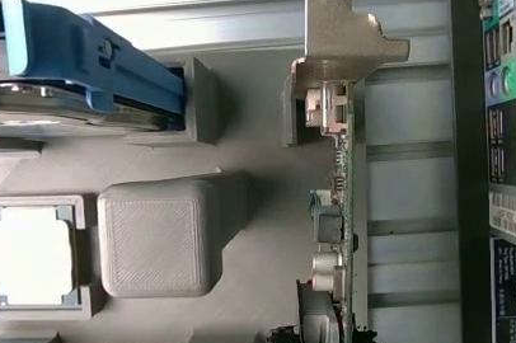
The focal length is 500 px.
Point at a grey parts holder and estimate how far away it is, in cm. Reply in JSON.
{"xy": [164, 230], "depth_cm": 12.4}
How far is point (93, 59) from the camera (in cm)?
12.6
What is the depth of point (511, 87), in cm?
21.2
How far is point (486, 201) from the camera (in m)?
0.25
